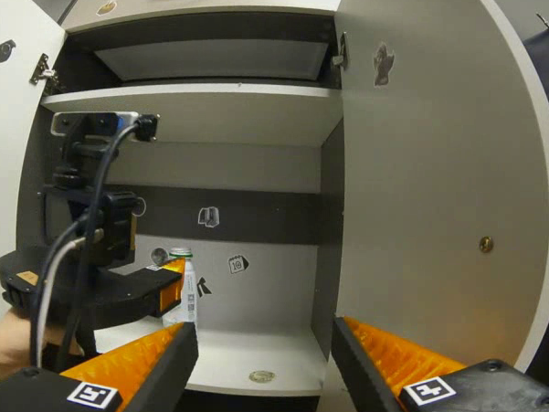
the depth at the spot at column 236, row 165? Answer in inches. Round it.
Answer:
23 in.
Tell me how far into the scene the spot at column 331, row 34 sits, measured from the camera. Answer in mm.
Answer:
402 mm.
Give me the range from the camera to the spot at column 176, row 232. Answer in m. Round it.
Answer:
0.56 m.
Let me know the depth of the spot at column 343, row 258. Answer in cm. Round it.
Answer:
32 cm.
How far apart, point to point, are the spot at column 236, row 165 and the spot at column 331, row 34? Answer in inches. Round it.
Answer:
13 in.
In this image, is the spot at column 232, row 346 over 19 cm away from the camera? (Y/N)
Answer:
Y.
